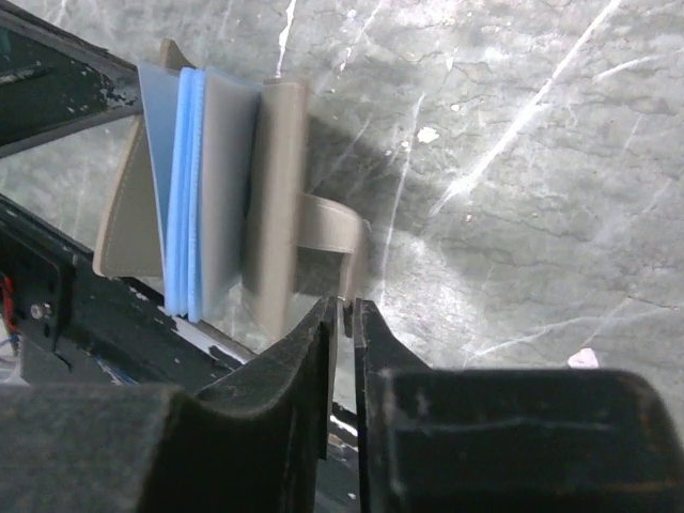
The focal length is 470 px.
the wallet located at [210, 219] less than 10 cm from the end effector fingertips
Options: Yes | No
Yes
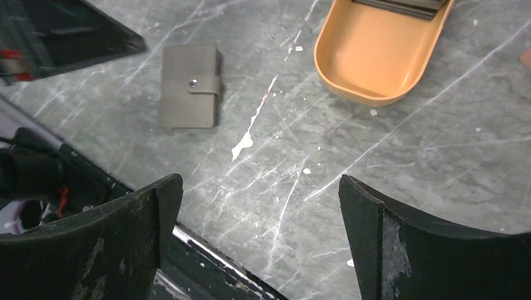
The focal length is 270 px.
the wallet located at [190, 85] less than 10 cm from the end effector fingertips
Options: Yes | No
No
